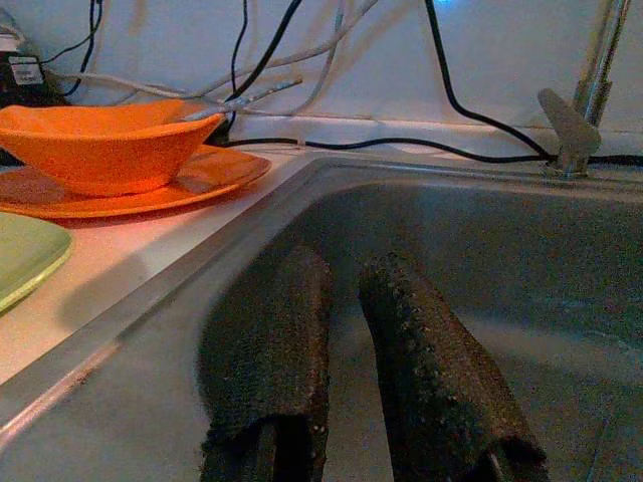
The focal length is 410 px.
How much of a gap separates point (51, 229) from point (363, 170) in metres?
0.269

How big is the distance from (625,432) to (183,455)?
0.367m

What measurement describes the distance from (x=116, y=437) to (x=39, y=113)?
1.135ft

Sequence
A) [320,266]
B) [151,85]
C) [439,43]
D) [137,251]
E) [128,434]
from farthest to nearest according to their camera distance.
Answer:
[151,85]
[439,43]
[137,251]
[128,434]
[320,266]

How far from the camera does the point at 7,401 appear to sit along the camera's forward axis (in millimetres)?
134

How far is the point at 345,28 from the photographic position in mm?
416

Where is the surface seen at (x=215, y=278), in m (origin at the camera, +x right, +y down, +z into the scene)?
(-0.055, 0.021, 0.209)

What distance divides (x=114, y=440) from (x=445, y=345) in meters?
0.109

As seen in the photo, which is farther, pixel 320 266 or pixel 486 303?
pixel 486 303

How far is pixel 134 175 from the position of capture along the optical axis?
0.299m

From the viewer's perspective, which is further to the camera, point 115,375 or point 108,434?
point 115,375

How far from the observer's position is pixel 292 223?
298 millimetres

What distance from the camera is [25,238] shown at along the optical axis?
0.219 m

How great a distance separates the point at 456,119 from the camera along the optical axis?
44.3 centimetres

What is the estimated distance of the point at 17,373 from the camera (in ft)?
0.493

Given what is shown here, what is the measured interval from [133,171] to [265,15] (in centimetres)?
25.9

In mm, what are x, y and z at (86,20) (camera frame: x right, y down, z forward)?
(-309, -288, 525)

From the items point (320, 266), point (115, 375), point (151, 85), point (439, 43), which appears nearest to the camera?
point (320, 266)

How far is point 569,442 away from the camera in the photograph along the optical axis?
1.044 ft

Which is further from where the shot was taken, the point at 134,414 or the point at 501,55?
the point at 501,55

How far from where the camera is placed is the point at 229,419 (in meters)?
0.059

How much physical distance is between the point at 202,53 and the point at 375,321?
49.1 cm

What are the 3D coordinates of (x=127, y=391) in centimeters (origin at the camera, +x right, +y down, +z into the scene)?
(-6.7, 5.3, 13.8)
